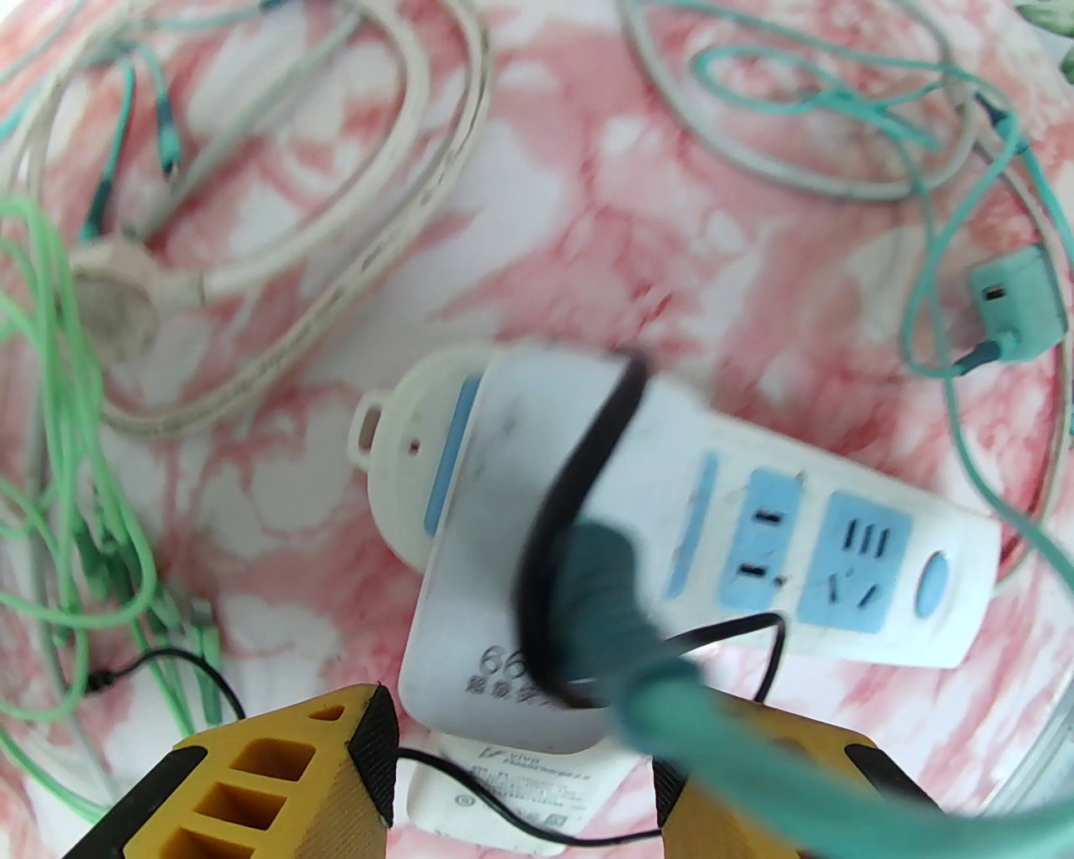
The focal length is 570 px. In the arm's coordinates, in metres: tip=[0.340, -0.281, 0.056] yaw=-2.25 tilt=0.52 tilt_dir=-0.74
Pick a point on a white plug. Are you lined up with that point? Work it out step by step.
White plug: at (470, 605)
Going straight down, the gripper lands at: (491, 682)
Error right in the image: about -0.003 m
Error up in the image: about 0.015 m
Image right, in the arm's axes = (cos(yaw), sin(yaw)) = (cos(-2.25), sin(-2.25)) = (-0.628, -0.778)
Image up, in the arm's axes = (-sin(yaw), cos(yaw)) = (0.778, -0.628)
Move = error right * image right + error up * image up = -0.003 * (-0.628, -0.778) + 0.015 * (0.778, -0.628) = (0.014, -0.007) m
Goal = tip + move = (0.340, -0.281) + (0.014, -0.007) = (0.354, -0.288) m
Distance to move = sqrt(0.014^2 + (-0.007)^2) = 0.016 m
Lined up (within 0.02 m)? 0.016 < 0.02, so yes
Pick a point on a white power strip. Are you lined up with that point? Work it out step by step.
White power strip: at (837, 544)
Going straight down, the gripper lands at: (491, 682)
Error right in the image: about 0.085 m
Error up in the image: about 0.019 m
Image right, in the arm's axes = (cos(yaw), sin(yaw)) = (cos(-2.25), sin(-2.25)) = (-0.628, -0.778)
Image up, in the arm's axes = (-sin(yaw), cos(yaw)) = (0.778, -0.628)
Move = error right * image right + error up * image up = 0.085 * (-0.628, -0.778) + 0.019 * (0.778, -0.628) = (-0.039, -0.078) m
Goal = tip + move = (0.340, -0.281) + (-0.039, -0.078) = (0.301, -0.359) m
Distance to move = sqrt((-0.039)^2 + (-0.078)^2) = 0.087 m
Lined up (within 0.02 m)? 0.087 >= 0.02, so no
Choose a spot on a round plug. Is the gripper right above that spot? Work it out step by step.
Round plug: at (108, 286)
Going straight down, the gripper lands at: (491, 682)
Error right in the image: about -0.094 m
Error up in the image: about 0.082 m
Image right, in the arm's axes = (cos(yaw), sin(yaw)) = (cos(-2.25), sin(-2.25)) = (-0.628, -0.778)
Image up, in the arm's axes = (-sin(yaw), cos(yaw)) = (0.778, -0.628)
Move = error right * image right + error up * image up = -0.094 * (-0.628, -0.778) + 0.082 * (0.778, -0.628) = (0.123, 0.022) m
Goal = tip + move = (0.340, -0.281) + (0.123, 0.022) = (0.463, -0.259) m
Distance to move = sqrt(0.123^2 + 0.022^2) = 0.125 m
Lined up (within 0.02 m)? 0.125 >= 0.02, so no
